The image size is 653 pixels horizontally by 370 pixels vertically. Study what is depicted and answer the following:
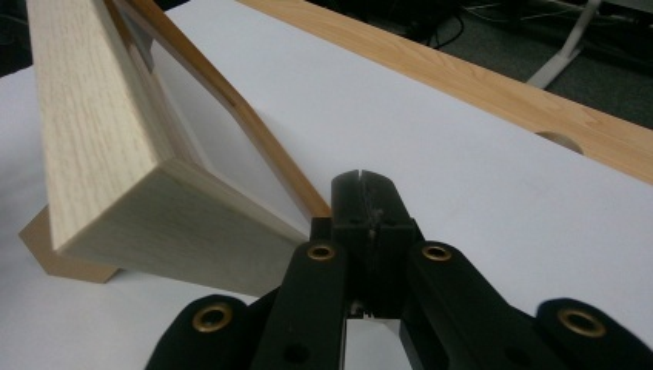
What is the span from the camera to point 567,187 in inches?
10.72

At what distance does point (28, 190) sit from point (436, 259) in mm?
367

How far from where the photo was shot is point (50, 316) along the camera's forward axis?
8.91 inches

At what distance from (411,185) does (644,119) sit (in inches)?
55.84

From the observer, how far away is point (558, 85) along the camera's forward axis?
1.33 meters

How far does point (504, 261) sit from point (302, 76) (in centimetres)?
28.0

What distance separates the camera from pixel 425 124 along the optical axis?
1.074 ft

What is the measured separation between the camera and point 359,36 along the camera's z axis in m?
0.47

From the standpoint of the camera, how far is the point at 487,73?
1.331 feet

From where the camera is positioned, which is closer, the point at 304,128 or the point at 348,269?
the point at 348,269

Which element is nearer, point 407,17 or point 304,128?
point 304,128

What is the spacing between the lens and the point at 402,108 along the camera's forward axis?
34.3cm

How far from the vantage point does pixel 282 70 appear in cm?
39.6

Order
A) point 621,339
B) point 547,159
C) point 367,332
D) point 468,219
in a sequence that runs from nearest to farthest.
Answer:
point 621,339
point 367,332
point 468,219
point 547,159

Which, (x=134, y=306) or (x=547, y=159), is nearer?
(x=134, y=306)

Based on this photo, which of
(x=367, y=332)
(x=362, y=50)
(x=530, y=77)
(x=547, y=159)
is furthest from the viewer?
(x=530, y=77)

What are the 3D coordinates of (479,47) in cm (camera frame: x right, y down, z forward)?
(70.5, -63.0, 152.6)

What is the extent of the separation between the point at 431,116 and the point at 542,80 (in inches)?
50.04

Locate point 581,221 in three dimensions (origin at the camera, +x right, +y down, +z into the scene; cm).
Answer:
(19.4, 2.8, 25.2)

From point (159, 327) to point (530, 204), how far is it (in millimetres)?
287

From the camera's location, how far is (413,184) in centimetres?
28.2

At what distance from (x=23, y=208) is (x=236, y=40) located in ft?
0.98

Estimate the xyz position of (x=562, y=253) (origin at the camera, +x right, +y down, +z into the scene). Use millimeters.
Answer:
(169, 49, 237)
